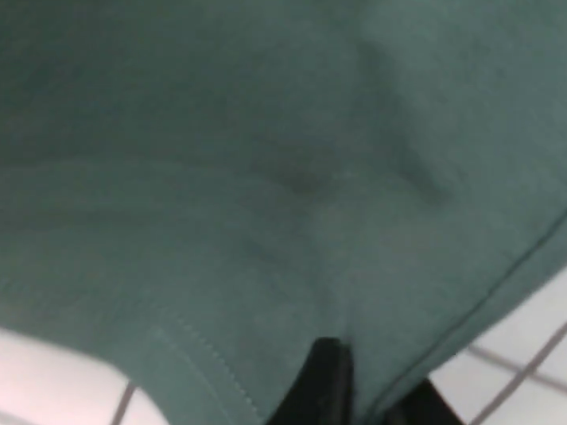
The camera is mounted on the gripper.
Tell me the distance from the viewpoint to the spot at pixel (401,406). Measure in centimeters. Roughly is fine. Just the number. 9
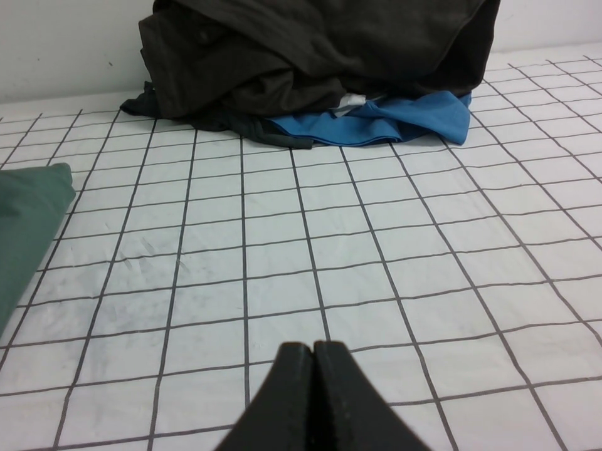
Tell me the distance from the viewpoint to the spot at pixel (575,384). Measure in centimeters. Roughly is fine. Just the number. 30
